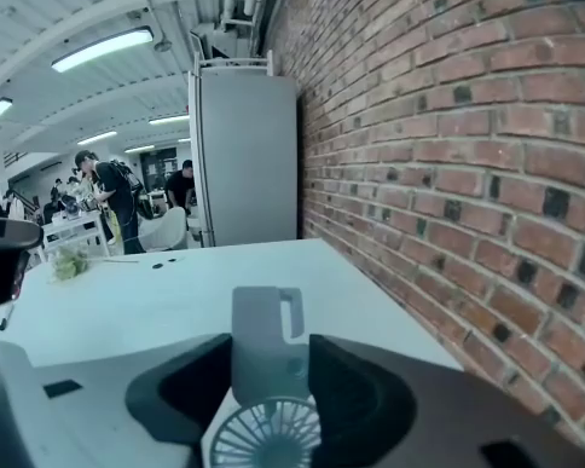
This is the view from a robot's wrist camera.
Q: Of the surface at (115, 142) and the tall grey cabinet at (241, 161), which one is farther from the camera?
A: surface at (115, 142)
Q: Say which is more distant from the camera: the surface at (135, 249) or the surface at (162, 139).
A: surface at (162, 139)
Q: How far into the scene is the surface at (349, 171), counting from the camera (inches)? Leave out the unit.
A: 26.1
Q: What depth does the camera see the surface at (125, 246) at (inches)? Leave out the unit.
A: 37.9
Q: How long would a straight line from the tall grey cabinet at (241, 161) to the surface at (125, 246) be (inches)? Leave out the unit.
A: 39.4
Q: What distance is the surface at (357, 281) from the camera at (inches)? Leave out the unit.
A: 15.5
Q: Between the surface at (115, 142) and the surface at (162, 139), how far is it (inches)? Leave out the unit.
A: 56.5
